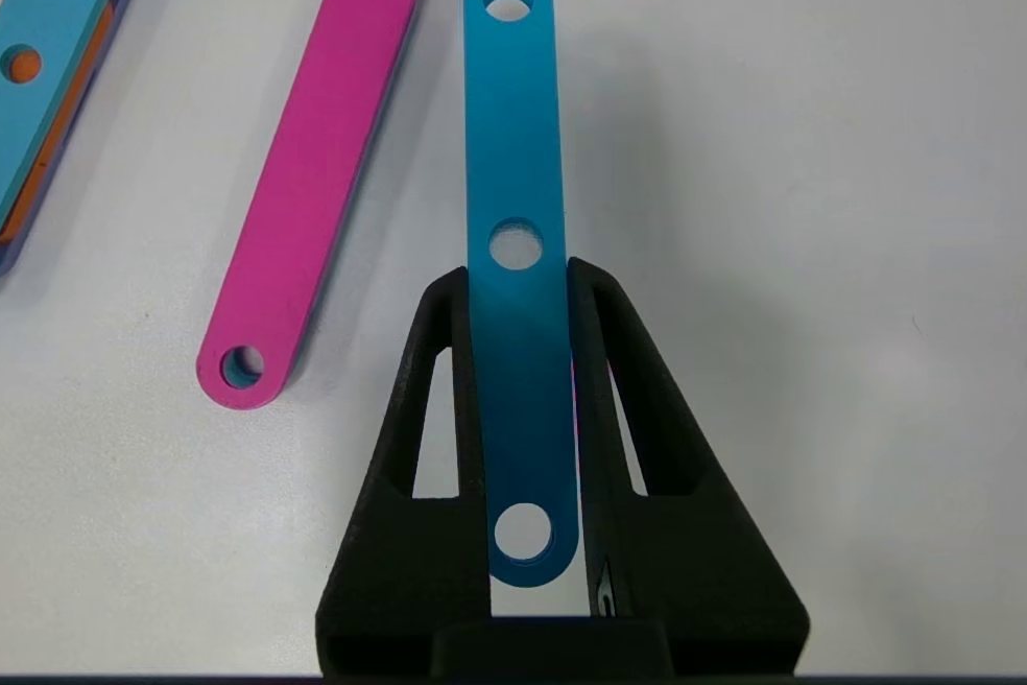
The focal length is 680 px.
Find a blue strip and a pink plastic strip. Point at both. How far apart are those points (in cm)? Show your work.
Blue strip: pixel (514, 145), depth ≈ 13.3 cm
Pink plastic strip: pixel (341, 83), depth ≈ 15.6 cm
Difference in the image plane ≈ 4.3 cm
Depth difference = 15.6 - 13.3 = 2.3 cm
Straight-line distance = sqrt(difference in the image plane^2 + depth difference^2) = sqrt(4.3^2 + 2.3^2) = 4.9 cm
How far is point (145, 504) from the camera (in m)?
0.159
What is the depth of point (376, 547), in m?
0.081
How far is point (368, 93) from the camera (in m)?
0.156
